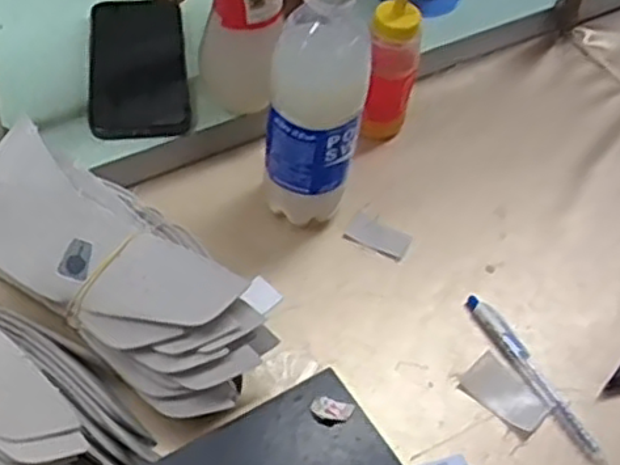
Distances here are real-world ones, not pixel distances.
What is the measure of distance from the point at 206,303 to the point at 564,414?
0.817 ft

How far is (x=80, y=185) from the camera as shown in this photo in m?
0.482

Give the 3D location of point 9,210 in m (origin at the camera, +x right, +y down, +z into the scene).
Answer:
(-0.182, -0.014, 0.469)

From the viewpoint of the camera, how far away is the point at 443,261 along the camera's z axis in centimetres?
60.7

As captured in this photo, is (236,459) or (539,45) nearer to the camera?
(236,459)

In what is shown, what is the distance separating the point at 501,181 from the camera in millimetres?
666

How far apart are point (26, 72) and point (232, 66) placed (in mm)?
181

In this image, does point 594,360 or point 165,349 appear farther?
point 594,360

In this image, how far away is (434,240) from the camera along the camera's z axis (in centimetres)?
61.8

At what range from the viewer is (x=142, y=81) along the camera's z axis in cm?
99.6

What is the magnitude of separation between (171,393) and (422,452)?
6.50 inches

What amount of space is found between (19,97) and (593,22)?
549mm

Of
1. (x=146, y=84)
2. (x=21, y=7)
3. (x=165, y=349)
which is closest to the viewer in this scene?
(x=165, y=349)

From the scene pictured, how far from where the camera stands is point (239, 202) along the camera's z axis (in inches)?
24.21

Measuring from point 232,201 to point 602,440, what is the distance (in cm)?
30.4

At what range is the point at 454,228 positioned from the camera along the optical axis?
0.629 metres

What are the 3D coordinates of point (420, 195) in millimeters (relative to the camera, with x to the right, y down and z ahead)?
(88, -30, 651)

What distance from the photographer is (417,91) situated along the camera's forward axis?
0.720 meters

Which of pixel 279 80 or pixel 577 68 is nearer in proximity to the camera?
pixel 279 80

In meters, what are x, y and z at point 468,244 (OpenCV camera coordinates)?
(0.120, 0.009, 0.618)

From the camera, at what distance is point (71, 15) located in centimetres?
69.5

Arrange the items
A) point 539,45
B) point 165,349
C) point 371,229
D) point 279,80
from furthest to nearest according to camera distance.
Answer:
point 539,45 > point 371,229 > point 279,80 > point 165,349

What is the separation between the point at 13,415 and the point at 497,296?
0.343m
